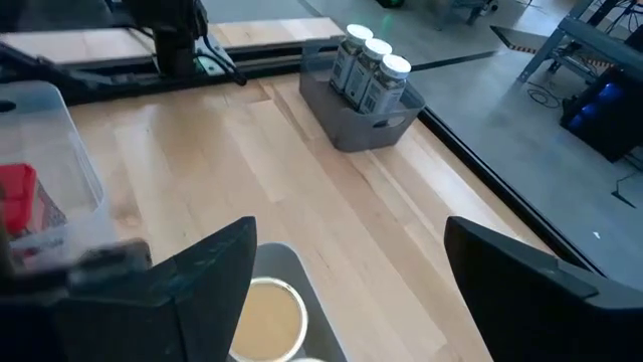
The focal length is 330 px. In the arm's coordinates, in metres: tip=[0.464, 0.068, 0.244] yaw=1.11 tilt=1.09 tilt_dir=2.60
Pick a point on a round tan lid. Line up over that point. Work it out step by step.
Round tan lid: at (267, 321)
Going straight down, the gripper lands at: (303, 348)
Offset right in the picture ~ -0.025 m
Offset up in the picture ~ 0.016 m
Picture right, in the arm's axes = (cos(yaw), sin(yaw)) = (cos(1.11), sin(1.11)) = (0.445, 0.896)
Picture up, in the arm's axes = (-sin(yaw), cos(yaw)) = (-0.896, 0.445)
Move = offset right * picture right + offset up * picture up = -0.025 * (0.445, 0.896) + 0.016 * (-0.896, 0.445) = (-0.025, -0.015) m
Goal = tip + move = (0.464, 0.068) + (-0.025, -0.015) = (0.439, 0.053) m
Distance to move = sqrt((-0.025)**2 + (-0.015)**2) = 0.029 m
Lined up before moving (within 0.02 m)? 0.029 >= 0.02, so no
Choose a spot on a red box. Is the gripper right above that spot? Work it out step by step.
Red box: at (18, 201)
Going straight down, the gripper lands at: (303, 348)
Offset right in the picture ~ -0.231 m
Offset up in the picture ~ 0.099 m
Picture right, in the arm's axes = (cos(yaw), sin(yaw)) = (cos(1.11), sin(1.11)) = (0.445, 0.896)
Picture up, in the arm's axes = (-sin(yaw), cos(yaw)) = (-0.896, 0.445)
Move = offset right * picture right + offset up * picture up = -0.231 * (0.445, 0.896) + 0.099 * (-0.896, 0.445) = (-0.191, -0.163) m
Goal = tip + move = (0.464, 0.068) + (-0.191, -0.163) = (0.273, -0.095) m
Distance to move = sqrt((-0.191)**2 + (-0.163)**2) = 0.251 m
Lined up (within 0.02 m)? 0.251 >= 0.02, so no
